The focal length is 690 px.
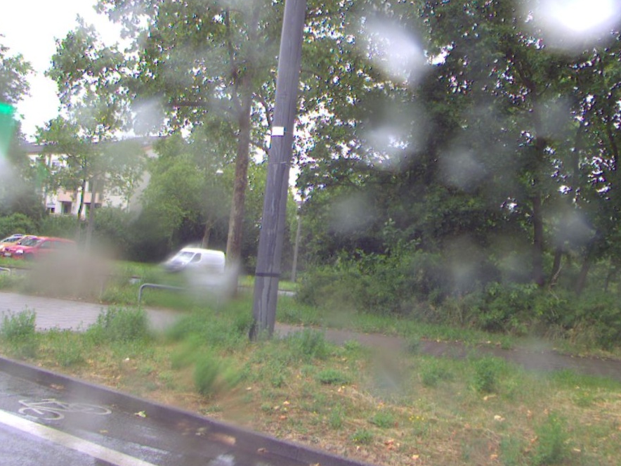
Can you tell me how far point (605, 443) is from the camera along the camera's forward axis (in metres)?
5.72

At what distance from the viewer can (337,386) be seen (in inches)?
302

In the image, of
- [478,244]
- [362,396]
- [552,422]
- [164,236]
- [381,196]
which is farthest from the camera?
[164,236]

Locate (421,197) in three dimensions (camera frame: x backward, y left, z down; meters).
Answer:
(-20.29, -3.18, -0.98)

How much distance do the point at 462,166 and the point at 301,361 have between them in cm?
963

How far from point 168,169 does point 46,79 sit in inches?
2200

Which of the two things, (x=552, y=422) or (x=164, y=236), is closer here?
(x=552, y=422)

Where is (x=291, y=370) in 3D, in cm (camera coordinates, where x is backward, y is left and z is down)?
(-833, 24, 160)

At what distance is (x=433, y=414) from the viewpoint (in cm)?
692

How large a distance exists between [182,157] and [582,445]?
5668 cm

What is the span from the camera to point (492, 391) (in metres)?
7.84

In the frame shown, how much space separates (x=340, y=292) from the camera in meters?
20.8

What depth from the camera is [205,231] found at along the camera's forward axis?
77486mm

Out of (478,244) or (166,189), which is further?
(166,189)

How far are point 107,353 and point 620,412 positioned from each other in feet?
19.9

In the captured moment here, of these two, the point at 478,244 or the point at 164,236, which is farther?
the point at 164,236

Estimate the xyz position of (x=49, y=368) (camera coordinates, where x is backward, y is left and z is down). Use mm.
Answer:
(-7976, 3060, 1529)

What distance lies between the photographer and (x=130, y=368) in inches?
314

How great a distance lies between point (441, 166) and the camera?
18198 mm

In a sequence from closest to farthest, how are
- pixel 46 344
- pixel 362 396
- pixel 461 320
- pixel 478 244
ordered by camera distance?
1. pixel 362 396
2. pixel 46 344
3. pixel 461 320
4. pixel 478 244

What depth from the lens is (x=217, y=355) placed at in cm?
895

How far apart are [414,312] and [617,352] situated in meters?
5.20

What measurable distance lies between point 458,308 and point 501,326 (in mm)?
1320
